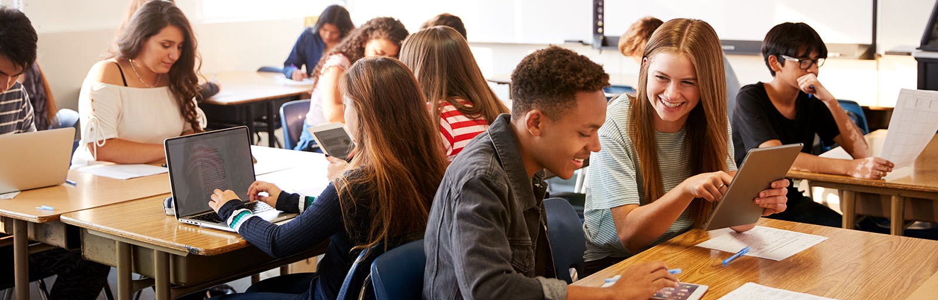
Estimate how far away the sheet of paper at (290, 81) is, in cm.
624.4
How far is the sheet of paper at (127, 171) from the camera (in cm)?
306.2
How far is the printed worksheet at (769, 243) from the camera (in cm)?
199.8
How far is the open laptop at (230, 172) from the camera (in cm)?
240.4
